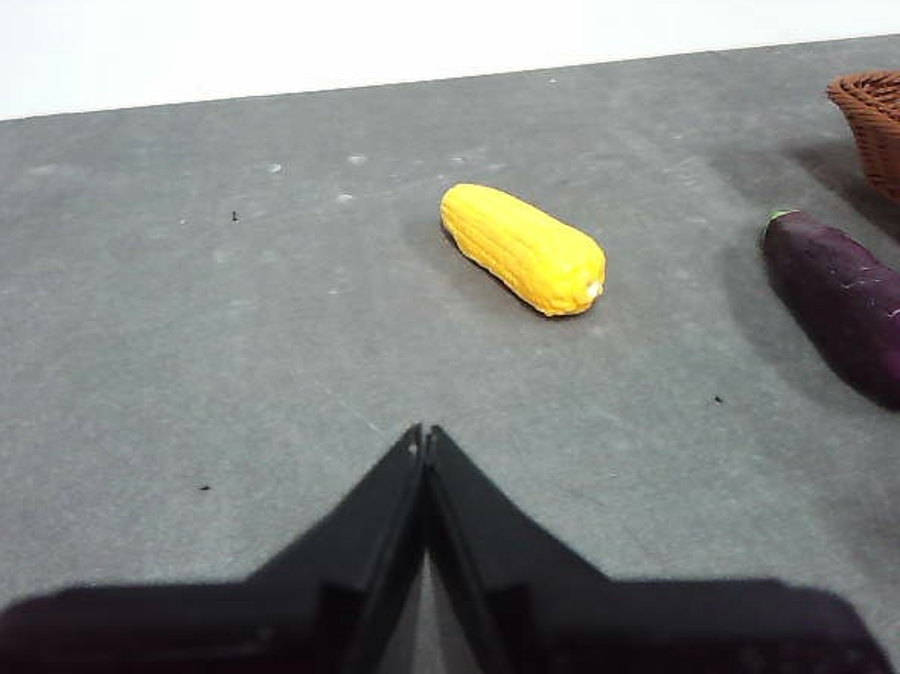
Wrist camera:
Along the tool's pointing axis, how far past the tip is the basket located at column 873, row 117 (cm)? That'd be 32.5 cm.
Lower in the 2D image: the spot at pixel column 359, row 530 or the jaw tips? The spot at pixel column 359, row 530 is lower in the 2D image.
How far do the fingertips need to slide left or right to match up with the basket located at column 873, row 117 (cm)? 27.5 cm right, approximately.
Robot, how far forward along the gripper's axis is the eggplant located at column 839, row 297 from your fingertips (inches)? Roughly 7.3 in ahead of the tips.
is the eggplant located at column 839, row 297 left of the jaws No.
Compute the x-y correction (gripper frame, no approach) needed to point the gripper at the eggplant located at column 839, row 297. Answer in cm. It's 19.0 cm right and 3.4 cm down.
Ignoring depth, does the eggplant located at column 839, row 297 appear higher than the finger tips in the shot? Yes.
